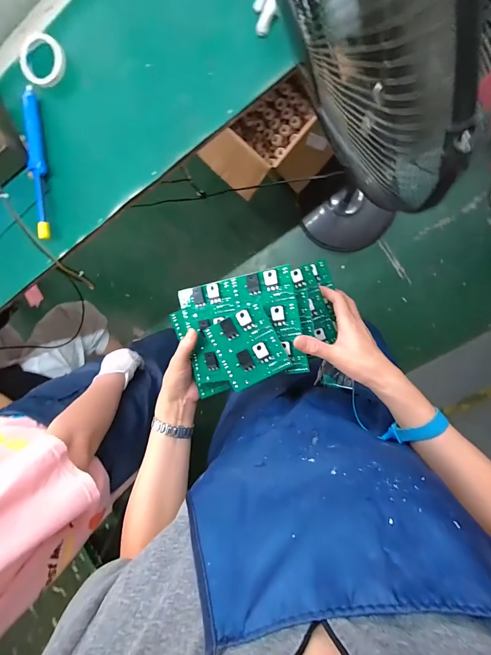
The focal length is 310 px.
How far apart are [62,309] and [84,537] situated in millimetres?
897

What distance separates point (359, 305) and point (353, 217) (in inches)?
15.08

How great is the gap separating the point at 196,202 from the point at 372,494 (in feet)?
4.460

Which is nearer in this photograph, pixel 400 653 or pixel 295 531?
pixel 400 653

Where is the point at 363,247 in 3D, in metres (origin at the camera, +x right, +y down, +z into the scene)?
(0.499, -0.338, 1.313)

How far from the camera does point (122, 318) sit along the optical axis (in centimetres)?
163.1

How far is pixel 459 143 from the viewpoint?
0.723 ft

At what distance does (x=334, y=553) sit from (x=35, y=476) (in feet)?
1.262

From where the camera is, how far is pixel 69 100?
2.209 ft

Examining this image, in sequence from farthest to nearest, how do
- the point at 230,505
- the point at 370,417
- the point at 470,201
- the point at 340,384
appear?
the point at 470,201
the point at 340,384
the point at 370,417
the point at 230,505

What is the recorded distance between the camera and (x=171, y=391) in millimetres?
441

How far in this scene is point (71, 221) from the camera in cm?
70.4

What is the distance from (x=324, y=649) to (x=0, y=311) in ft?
3.039

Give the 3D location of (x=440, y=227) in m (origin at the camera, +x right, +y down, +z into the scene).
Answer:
(0.784, -0.400, 1.246)

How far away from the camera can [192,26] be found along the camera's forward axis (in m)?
0.587

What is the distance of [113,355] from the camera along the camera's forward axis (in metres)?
0.720

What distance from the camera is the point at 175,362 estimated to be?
43.5 cm

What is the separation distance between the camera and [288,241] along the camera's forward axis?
54.50 inches

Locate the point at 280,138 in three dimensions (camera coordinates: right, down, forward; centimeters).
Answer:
(14.1, -76.1, 125.0)

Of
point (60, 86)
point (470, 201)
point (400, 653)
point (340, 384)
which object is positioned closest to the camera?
point (400, 653)

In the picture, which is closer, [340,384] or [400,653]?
[400,653]

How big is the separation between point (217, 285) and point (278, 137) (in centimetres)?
111.5

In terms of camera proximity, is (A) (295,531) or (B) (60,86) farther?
(B) (60,86)
